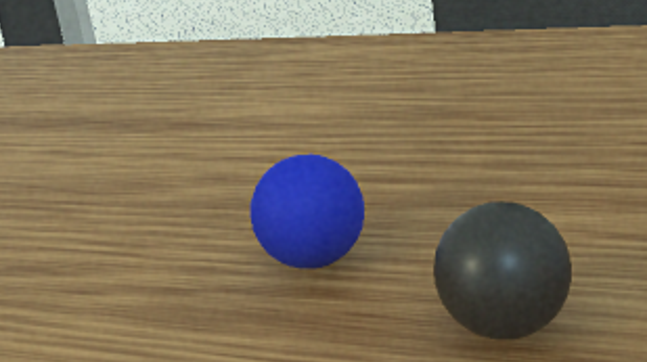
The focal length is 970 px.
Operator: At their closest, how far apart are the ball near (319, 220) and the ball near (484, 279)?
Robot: 1.7 inches
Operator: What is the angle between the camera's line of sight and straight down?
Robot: 67°
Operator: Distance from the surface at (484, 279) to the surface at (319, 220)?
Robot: 2.9 inches
